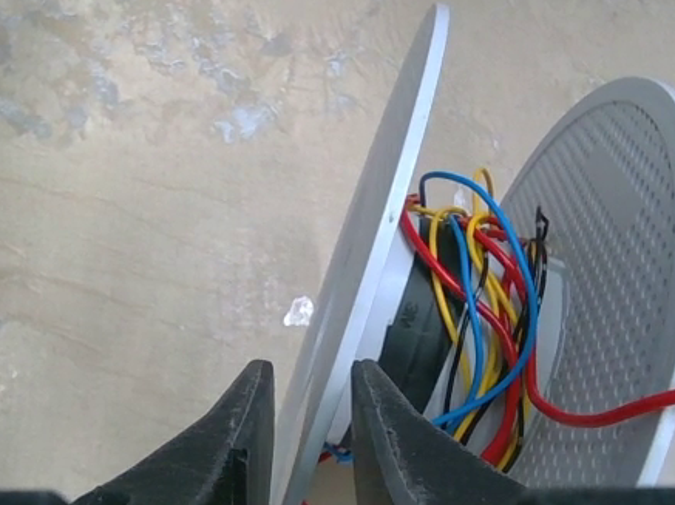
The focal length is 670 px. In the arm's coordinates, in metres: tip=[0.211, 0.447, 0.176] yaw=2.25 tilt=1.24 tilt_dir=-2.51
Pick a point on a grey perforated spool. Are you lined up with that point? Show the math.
Grey perforated spool: pixel (612, 175)
Going straight down, the gripper lands at: (263, 456)
Gap right in the picture: about 0.085 m
Gap up in the picture: about 0.060 m
Picture right, in the arm's axes = (cos(yaw), sin(yaw)) = (cos(2.25), sin(2.25)) = (-0.628, 0.778)
Picture up, in the arm's axes = (-sin(yaw), cos(yaw)) = (-0.778, -0.628)
Move = gap right * picture right + gap up * picture up = 0.085 * (-0.628, 0.778) + 0.060 * (-0.778, -0.628) = (-0.100, 0.028) m
New position = tip + move = (0.211, 0.447) + (-0.100, 0.028) = (0.111, 0.475) m
Length of the move = sqrt((-0.100)^2 + 0.028^2) = 0.104 m
Lined up (within 0.02 m)? 0.104 >= 0.02, so no
